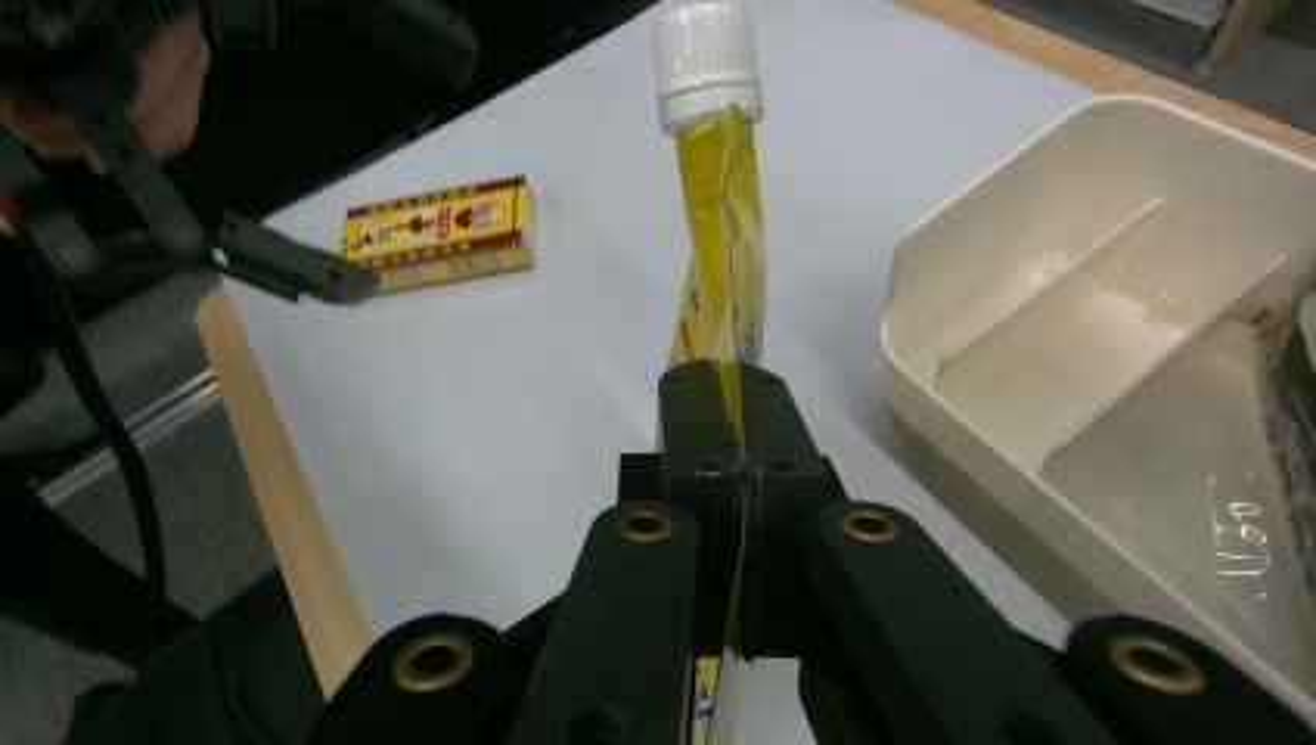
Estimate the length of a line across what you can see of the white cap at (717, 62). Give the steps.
Actual size ≈ 1.8 cm
Endpoints: (655, 73), (756, 56)
Apparent size = √((756 - 655)² + (73 - 56)²) = 102 px
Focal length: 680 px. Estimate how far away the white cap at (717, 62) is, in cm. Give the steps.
Depth = focal length × actual size / apparent size = 680 × 1.8 / 102 = 12.0 cm
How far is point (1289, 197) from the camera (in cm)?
24.2
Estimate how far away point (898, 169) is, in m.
0.397
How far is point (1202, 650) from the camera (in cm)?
5.4
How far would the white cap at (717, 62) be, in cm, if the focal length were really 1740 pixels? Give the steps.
Depth = focal length × actual size / apparent size = 1740 × 1.8 / 102 = 30.7 cm
